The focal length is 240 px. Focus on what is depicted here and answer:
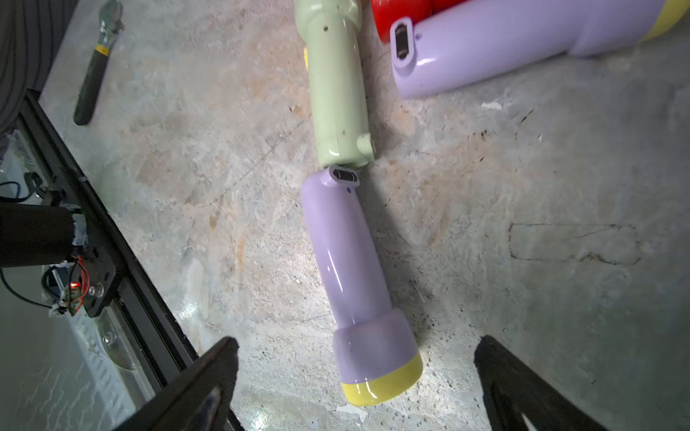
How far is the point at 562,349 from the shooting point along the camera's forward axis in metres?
0.12

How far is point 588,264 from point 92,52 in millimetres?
568

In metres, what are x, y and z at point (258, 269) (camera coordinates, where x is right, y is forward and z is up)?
(-0.076, 0.199, -0.043)

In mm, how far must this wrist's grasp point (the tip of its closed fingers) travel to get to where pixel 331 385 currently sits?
96

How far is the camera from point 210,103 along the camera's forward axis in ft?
0.78

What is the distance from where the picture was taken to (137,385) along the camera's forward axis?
0.24 metres

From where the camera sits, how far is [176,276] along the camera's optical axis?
23.4 cm

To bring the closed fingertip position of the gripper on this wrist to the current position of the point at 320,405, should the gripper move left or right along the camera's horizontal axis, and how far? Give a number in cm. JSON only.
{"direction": "left", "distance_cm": 2.2}

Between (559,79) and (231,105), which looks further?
(231,105)

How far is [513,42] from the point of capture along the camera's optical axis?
0.12 m

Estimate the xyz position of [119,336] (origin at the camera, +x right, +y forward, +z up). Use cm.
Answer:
(-24.2, 25.2, -12.1)

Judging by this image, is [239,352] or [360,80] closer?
[360,80]

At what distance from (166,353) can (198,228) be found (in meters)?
0.12

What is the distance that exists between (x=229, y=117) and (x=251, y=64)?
4.9 cm

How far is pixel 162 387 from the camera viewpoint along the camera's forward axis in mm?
225

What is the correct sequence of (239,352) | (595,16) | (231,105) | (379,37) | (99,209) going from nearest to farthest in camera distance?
(595,16) < (379,37) < (239,352) < (231,105) < (99,209)

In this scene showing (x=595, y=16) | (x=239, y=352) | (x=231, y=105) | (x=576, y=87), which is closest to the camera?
(x=595, y=16)

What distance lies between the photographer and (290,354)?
18.2 centimetres

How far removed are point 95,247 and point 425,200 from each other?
35.2 cm

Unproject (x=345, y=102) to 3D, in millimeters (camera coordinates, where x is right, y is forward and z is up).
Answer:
(-3, 150, 64)

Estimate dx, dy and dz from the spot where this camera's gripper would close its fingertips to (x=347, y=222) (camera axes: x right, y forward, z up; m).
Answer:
(-0.002, 0.046, 0.046)

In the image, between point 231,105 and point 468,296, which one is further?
point 231,105

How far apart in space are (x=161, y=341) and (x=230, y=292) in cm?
9.7

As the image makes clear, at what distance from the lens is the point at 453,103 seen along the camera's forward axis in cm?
15.5

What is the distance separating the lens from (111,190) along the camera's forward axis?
28.7cm

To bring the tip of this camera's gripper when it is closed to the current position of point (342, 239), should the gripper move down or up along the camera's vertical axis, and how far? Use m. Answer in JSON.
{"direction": "up", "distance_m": 0.037}

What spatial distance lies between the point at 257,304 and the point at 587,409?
209 mm
